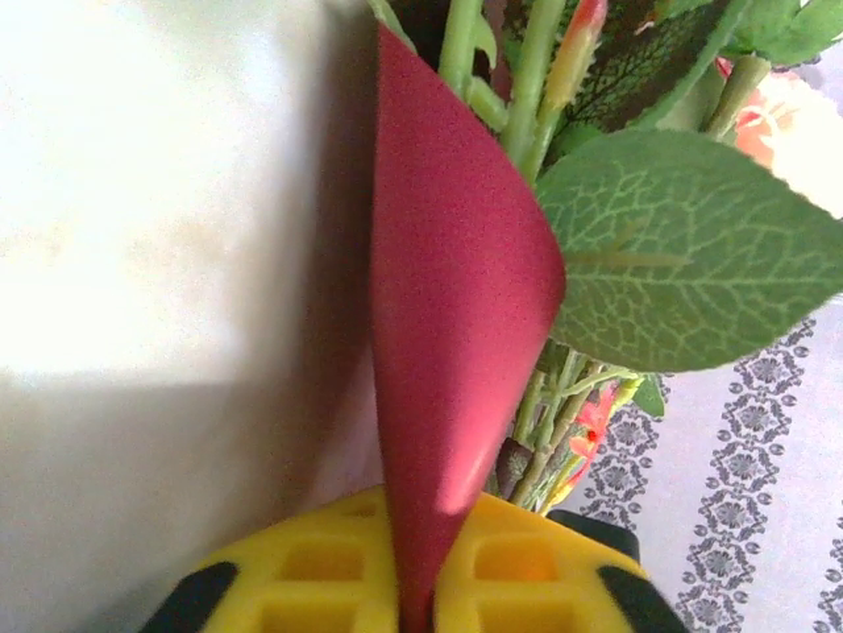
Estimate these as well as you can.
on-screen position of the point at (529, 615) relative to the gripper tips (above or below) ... below
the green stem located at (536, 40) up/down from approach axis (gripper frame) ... up 76mm
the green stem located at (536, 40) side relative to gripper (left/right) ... right
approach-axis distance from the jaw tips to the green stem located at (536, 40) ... 19mm
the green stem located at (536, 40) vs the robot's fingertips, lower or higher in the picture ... higher
